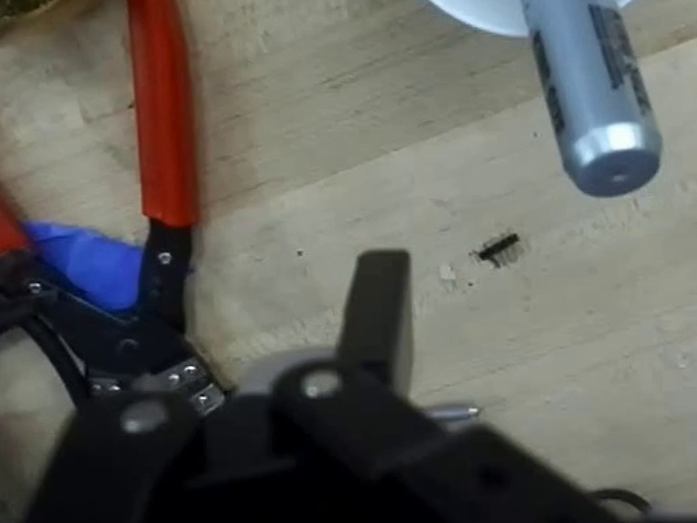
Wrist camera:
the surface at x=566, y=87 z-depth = 19.7 centimetres
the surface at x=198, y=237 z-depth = 36.1 centimetres
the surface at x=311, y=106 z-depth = 33.4 centimetres
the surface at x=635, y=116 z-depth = 18.9 centimetres
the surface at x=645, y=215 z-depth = 33.3 centimetres
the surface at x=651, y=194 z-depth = 33.0 centimetres
